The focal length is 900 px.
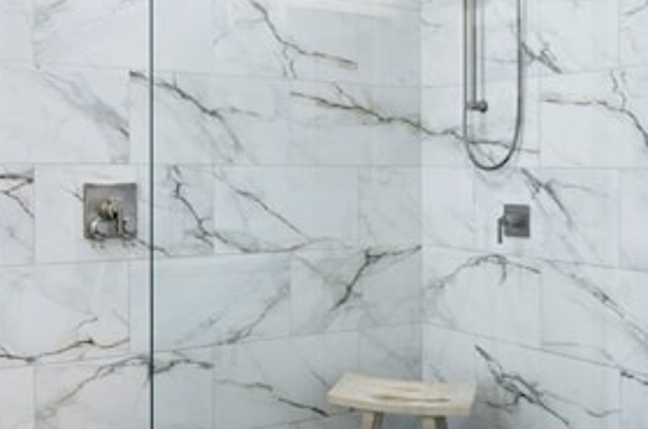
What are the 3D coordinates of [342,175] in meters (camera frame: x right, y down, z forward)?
(0.04, -0.08, 1.85)

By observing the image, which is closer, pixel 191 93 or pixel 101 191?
pixel 191 93

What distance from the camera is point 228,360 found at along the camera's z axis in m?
1.94

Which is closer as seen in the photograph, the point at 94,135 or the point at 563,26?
the point at 563,26

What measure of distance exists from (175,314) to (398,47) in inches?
30.1

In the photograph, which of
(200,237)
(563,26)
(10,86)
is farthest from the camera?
(10,86)

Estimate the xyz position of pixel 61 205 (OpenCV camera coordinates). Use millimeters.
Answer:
(-837, -30, 2810)

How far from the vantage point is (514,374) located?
166 centimetres

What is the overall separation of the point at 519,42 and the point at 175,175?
0.82 m

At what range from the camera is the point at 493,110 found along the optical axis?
5.38 feet

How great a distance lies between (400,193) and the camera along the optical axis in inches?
70.5

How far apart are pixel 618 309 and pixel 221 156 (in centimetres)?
86

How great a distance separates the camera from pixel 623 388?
158 centimetres

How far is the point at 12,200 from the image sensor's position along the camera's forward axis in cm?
273

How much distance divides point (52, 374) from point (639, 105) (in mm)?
1997

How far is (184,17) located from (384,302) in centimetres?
77

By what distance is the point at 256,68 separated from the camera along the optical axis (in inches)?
74.9

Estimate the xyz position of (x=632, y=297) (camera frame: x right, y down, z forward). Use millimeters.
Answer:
(524, 142, 1575)

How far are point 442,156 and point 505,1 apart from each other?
31 cm

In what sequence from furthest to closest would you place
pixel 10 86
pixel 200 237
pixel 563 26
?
pixel 10 86 → pixel 200 237 → pixel 563 26

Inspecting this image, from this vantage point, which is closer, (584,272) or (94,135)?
(584,272)

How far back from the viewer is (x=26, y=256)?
2755 millimetres

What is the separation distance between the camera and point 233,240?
194 cm
